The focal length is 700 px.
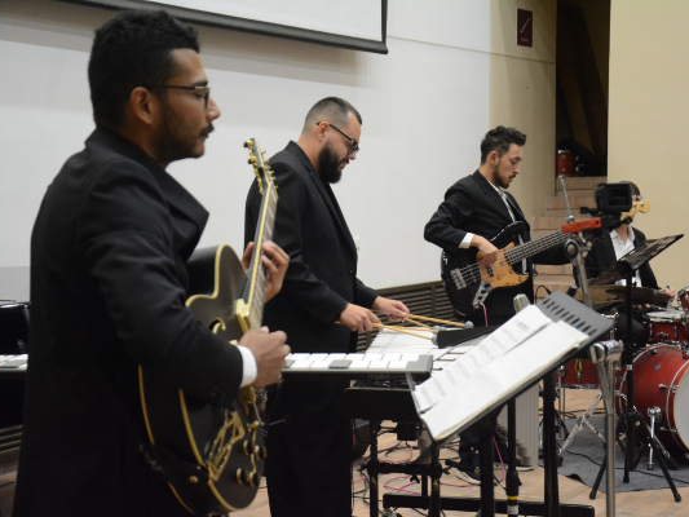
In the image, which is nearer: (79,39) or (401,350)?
(401,350)

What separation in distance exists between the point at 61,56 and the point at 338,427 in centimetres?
326

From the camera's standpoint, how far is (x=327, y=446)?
2.57 metres

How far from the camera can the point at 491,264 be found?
425cm

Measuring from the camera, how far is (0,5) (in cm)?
425

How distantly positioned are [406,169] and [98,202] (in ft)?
18.4

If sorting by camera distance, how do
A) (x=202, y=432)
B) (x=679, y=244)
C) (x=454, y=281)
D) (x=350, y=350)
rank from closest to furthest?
(x=202, y=432) → (x=350, y=350) → (x=454, y=281) → (x=679, y=244)

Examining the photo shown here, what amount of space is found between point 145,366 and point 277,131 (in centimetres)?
461

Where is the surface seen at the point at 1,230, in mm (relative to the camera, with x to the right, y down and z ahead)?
(-2105, -171, 4350)

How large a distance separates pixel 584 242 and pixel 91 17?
3562 mm

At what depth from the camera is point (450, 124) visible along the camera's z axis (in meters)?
7.22

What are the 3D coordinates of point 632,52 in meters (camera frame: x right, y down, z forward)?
(2.93, -2.10, 7.09)

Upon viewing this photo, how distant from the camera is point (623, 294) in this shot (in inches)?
168

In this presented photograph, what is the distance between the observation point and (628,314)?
4103mm

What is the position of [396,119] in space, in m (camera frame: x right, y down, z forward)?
(0.49, -1.32, 6.66)

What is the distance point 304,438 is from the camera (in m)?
2.57

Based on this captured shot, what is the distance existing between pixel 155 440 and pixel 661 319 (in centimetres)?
414

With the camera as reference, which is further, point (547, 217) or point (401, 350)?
point (547, 217)

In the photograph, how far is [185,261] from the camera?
5.07ft

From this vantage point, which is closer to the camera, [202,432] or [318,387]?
[202,432]

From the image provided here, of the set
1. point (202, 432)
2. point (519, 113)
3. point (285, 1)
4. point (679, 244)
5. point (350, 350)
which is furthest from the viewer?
point (519, 113)

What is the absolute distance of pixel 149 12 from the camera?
148 cm

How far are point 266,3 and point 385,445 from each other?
11.3 feet
